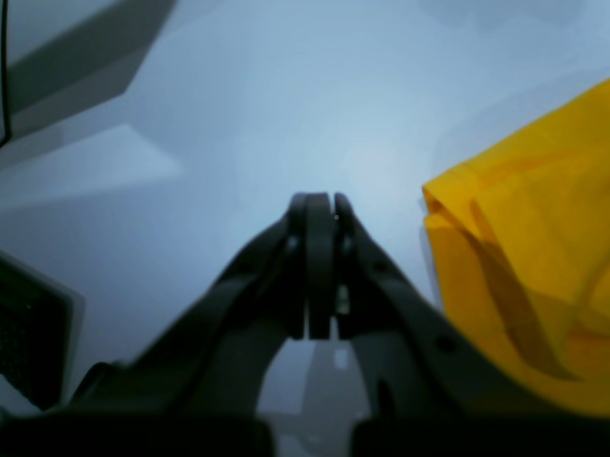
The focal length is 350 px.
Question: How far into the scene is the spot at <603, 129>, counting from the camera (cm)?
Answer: The spot at <603, 129> sits about 14.5cm away.

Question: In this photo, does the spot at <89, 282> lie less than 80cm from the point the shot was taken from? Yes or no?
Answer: Yes

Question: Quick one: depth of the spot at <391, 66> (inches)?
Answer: Depth: 7.9in.

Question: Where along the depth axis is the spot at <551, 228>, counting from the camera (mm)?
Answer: That's 141mm.

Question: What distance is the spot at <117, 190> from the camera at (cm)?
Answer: 32.9cm, roughly.

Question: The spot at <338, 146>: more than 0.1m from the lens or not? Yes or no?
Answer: Yes

